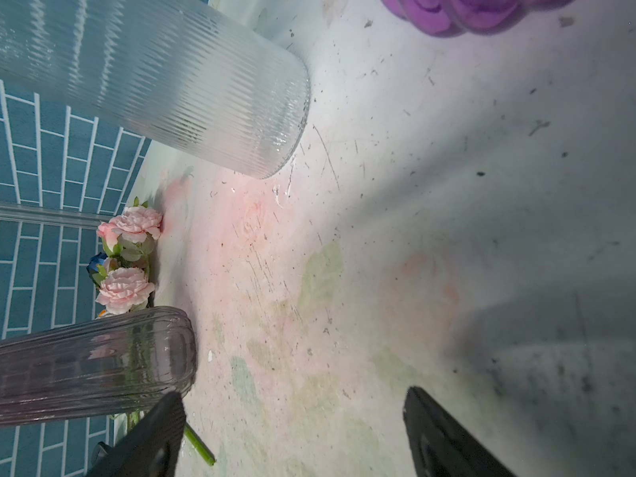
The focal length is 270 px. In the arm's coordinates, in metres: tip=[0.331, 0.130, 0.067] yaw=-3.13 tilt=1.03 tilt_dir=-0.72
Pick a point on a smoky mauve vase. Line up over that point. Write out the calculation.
Smoky mauve vase: pixel (46, 367)
Spot straight below the gripper: (380, 370)
Error right in the picture ≈ -0.257 m
Error up in the picture ≈ -0.032 m
Picture right, in the arm's axes = (cos(yaw), sin(yaw)) = (cos(-3.13), sin(-3.13)) = (-1.000, -0.012)
Picture up, in the arm's axes = (-sin(yaw), cos(yaw)) = (0.012, -1.000)
Move = error right * picture right + error up * picture up = -0.257 * (-1.000, -0.012) + (-0.032) * (0.012, -1.000) = (0.257, 0.035) m
New position = tip + move = (0.331, 0.130) + (0.257, 0.035) = (0.588, 0.165) m
Distance to move = sqrt(0.257^2 + 0.035^2) = 0.259 m
Lined up before moving (within 0.02 m)? 0.259 >= 0.02, so no
